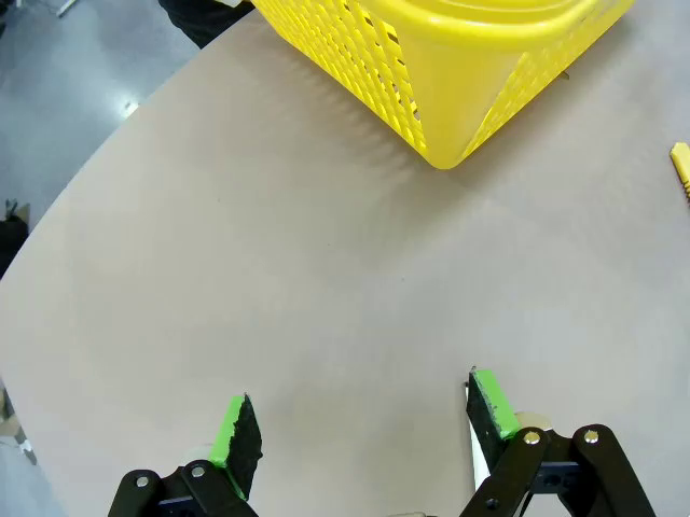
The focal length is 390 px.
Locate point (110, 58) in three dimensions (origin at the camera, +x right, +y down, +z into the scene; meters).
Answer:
(-1.180, -1.034, 1.539)

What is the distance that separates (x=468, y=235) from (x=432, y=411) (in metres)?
0.115

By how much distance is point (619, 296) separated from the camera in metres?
0.218

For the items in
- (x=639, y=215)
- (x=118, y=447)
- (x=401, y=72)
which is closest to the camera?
(x=401, y=72)

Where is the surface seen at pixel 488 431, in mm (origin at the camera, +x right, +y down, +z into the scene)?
(46, 54, 109)

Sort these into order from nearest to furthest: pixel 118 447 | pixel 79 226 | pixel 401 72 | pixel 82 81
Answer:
1. pixel 401 72
2. pixel 118 447
3. pixel 79 226
4. pixel 82 81

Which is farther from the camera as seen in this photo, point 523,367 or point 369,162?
point 369,162

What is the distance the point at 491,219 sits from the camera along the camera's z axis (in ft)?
0.792

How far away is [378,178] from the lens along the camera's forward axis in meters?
0.258

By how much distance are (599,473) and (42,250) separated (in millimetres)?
435

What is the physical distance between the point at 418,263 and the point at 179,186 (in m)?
0.190

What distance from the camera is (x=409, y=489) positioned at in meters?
0.225

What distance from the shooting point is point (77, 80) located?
1569mm

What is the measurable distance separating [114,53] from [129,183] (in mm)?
1872

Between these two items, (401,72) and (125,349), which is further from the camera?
(125,349)

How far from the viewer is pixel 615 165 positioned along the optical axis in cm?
23.0

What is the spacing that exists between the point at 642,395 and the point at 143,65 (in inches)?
77.68

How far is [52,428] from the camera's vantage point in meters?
0.278

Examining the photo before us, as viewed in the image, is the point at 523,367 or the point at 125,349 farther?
the point at 125,349

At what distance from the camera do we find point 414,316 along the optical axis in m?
0.241

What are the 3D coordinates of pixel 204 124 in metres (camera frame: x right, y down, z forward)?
(-0.112, -0.111, 0.287)

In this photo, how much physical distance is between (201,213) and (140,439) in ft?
0.617

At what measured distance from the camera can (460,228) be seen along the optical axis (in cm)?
24.4
